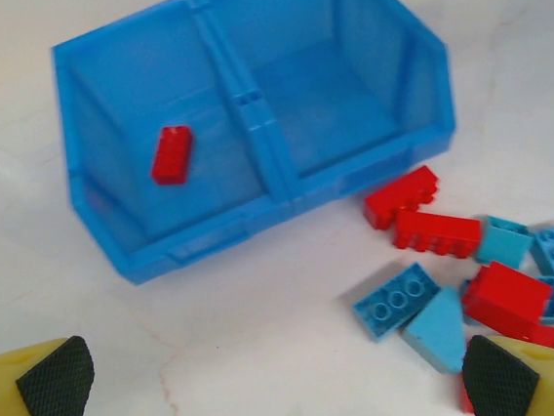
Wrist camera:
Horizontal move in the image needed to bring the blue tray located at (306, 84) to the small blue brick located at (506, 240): right.
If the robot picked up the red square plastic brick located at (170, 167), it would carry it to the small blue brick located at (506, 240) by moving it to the right in the frame.
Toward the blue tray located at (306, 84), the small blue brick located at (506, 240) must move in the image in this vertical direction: up.
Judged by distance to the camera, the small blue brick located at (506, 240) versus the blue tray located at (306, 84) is closer.
